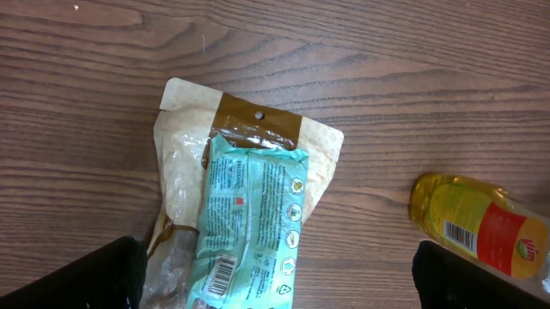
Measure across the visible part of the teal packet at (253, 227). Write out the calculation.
True size ~ 7.3 cm
Edges: (199, 221), (299, 233)
Apparent size = sqrt((299 - 199)**2 + (233 - 221)**2) = 101 px
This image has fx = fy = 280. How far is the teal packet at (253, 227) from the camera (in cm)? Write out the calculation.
Distance from the camera = focal length * true size / apparent size = 280 * 7.3 / 101 = 20.2 cm
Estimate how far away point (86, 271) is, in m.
0.07
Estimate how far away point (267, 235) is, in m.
0.20
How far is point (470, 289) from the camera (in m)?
0.07
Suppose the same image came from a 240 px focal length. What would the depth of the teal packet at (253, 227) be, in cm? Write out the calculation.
Distance from the camera = focal length * true size / apparent size = 240 * 7.3 / 101 = 17.3 cm
